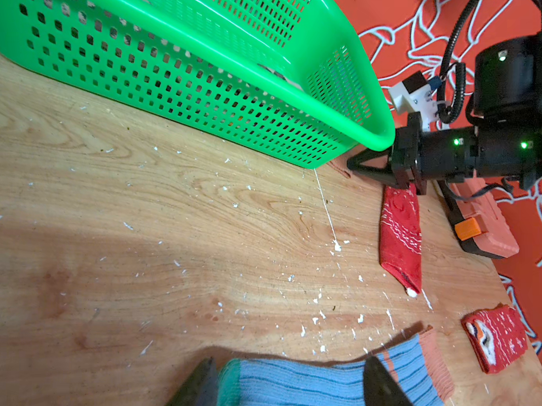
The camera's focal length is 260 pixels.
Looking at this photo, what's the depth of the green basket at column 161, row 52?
The camera is 0.166 m from the green basket.
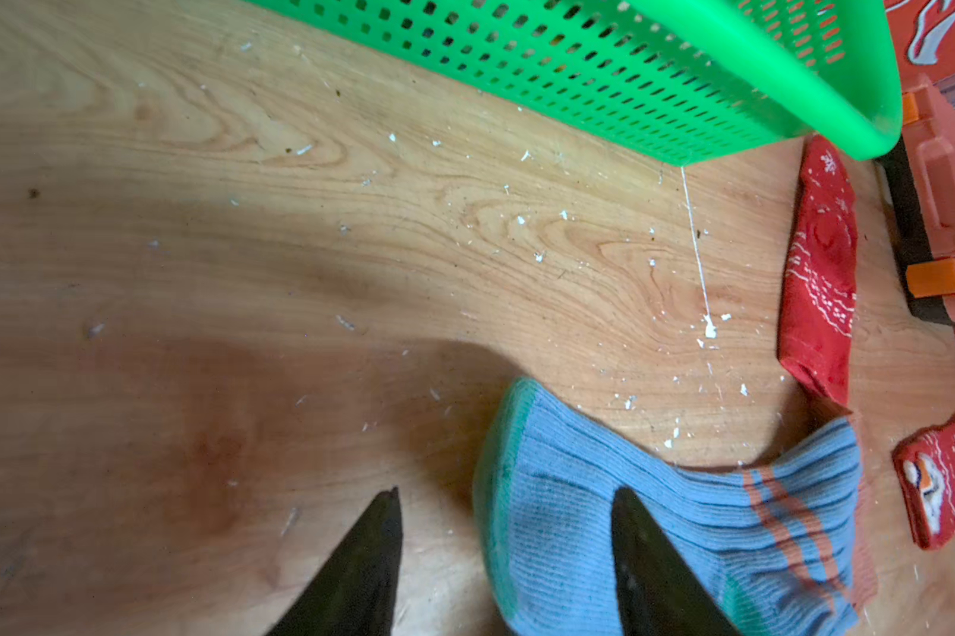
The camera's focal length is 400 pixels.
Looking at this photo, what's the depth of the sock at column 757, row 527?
The camera is 0.213 m from the sock at column 757, row 527.
